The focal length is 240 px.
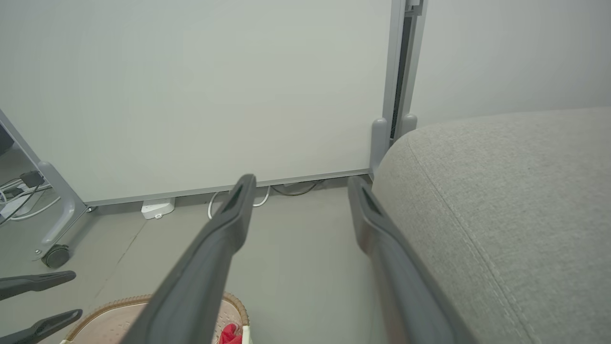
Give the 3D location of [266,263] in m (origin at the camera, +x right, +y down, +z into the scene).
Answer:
(-0.093, 0.229, 0.575)

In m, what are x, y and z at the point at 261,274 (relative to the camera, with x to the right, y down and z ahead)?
(-0.100, 0.246, 0.553)

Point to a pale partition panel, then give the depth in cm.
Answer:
[190,96], 54.7 cm

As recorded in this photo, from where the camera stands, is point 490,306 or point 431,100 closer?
point 490,306

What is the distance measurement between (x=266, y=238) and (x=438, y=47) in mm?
624

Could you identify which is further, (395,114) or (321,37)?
(395,114)

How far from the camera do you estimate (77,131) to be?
0.579 meters

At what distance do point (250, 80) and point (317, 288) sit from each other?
0.490 meters

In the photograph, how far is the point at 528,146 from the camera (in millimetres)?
250

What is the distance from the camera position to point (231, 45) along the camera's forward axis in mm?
489

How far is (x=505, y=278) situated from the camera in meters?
0.163

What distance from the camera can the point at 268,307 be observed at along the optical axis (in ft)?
1.602

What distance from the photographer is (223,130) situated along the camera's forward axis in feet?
1.979

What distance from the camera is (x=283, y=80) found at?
0.537 metres

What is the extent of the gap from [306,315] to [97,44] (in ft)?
2.324

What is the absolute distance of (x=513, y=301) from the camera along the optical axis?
0.153 meters

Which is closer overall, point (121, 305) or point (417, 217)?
point (417, 217)

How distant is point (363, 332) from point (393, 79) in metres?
0.545
